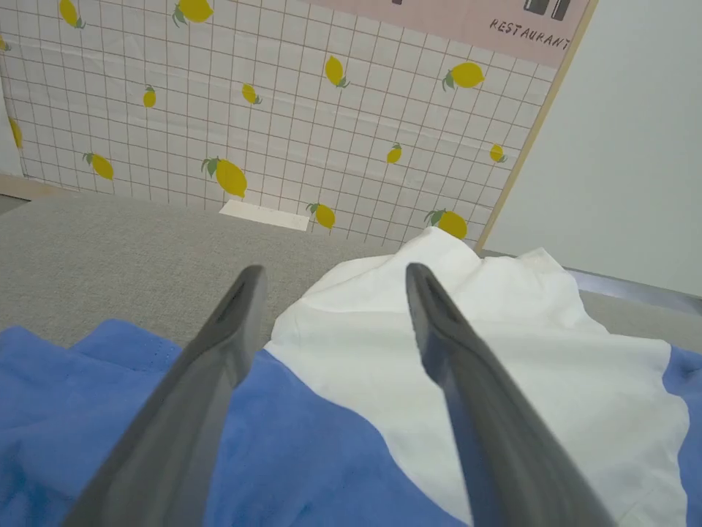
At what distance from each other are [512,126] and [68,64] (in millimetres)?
1037

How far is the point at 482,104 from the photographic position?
2.668 feet

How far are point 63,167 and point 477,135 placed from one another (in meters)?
1.067

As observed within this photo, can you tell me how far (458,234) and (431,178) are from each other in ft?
0.572

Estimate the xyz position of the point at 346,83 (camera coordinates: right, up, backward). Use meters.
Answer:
(-0.011, 0.401, -0.786)

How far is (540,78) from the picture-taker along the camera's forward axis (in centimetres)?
78.7

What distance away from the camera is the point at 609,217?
3.730 ft

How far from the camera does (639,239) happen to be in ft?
3.869

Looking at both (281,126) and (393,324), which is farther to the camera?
(281,126)

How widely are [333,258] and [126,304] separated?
20.6 centimetres

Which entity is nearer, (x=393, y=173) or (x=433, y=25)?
(x=433, y=25)

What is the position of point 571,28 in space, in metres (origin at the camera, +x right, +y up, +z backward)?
(0.452, 0.482, -0.737)

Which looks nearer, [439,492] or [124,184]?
[439,492]

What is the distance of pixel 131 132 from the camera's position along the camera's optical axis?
2.742ft

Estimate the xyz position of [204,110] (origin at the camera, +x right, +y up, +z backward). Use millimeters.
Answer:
(-346, 364, -811)

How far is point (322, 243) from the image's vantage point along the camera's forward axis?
1.401 feet

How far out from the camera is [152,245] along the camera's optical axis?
0.341 meters

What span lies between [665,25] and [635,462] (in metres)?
1.085

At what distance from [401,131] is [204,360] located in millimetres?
848

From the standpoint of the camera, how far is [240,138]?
0.848 m

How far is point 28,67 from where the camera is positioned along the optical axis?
29.37 inches

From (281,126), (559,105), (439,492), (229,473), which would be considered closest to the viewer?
(229,473)

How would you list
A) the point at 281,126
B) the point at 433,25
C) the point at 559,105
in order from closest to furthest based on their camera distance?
the point at 433,25 → the point at 281,126 → the point at 559,105
